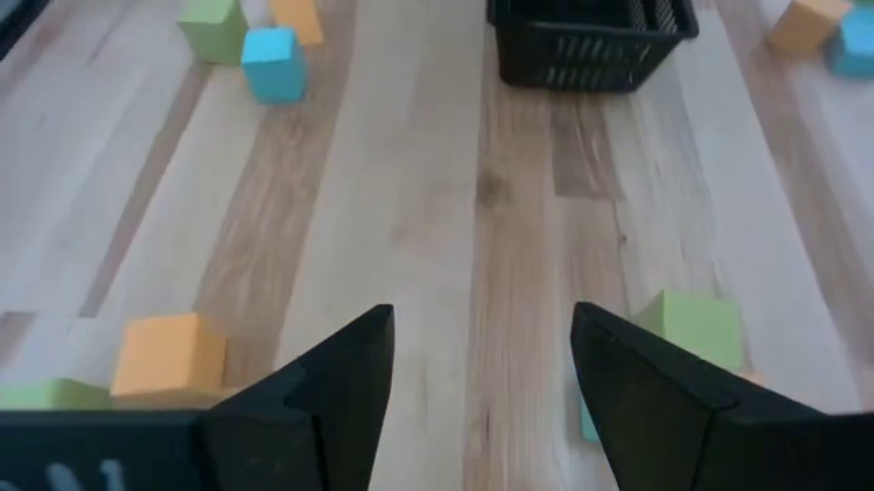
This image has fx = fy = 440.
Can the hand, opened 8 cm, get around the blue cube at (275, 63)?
yes

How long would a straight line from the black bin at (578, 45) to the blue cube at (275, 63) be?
17.5 cm

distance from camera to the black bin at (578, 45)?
25.0 cm

